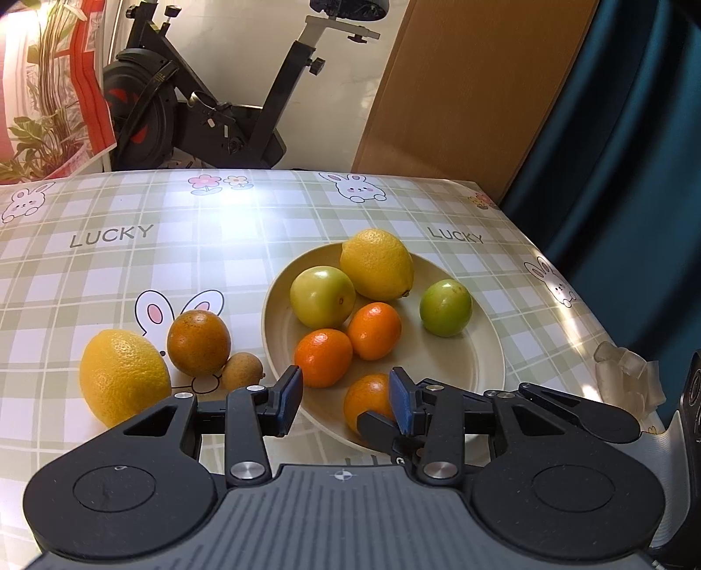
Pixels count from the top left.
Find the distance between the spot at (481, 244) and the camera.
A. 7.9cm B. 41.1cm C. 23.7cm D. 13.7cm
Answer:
B
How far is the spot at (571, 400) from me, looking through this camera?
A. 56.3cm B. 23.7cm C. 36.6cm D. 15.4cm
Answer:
D
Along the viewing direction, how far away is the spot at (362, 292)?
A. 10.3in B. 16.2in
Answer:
A
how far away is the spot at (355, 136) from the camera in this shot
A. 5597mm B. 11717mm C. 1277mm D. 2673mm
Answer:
C
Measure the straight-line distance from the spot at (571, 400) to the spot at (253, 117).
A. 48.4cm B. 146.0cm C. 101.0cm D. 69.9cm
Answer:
C
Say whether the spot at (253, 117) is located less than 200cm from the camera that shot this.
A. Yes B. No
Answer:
A
